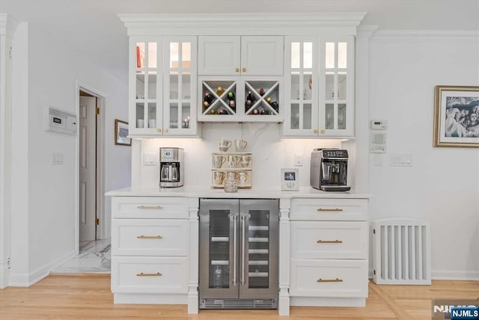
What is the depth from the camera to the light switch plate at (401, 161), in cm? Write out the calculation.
Opposite edges: (390, 160), (412, 160)
Real size across the view ≈ 22.0 cm
Size in the image = 412 - 390 = 22 px
Focal length ≈ 300 px
Depth = focal length * real size / size in the image = 300 * 22.0 / 22 = 300.0 cm
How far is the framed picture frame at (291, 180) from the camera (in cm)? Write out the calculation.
Opposite edges: (290, 168), (290, 190)
Real size across the view ≈ 19.9 cm
Size in the image = 190 - 168 = 22 px
Depth = focal length * real size / size in the image = 300 * 19.9 / 22 = 271.4 cm
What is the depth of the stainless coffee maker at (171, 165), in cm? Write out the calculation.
Opposite edges: (171, 147), (171, 187)
Real size across the view ≈ 37.6 cm
Size in the image = 187 - 147 = 40 px
Depth = focal length * real size / size in the image = 300 * 37.6 / 40 = 282.0 cm
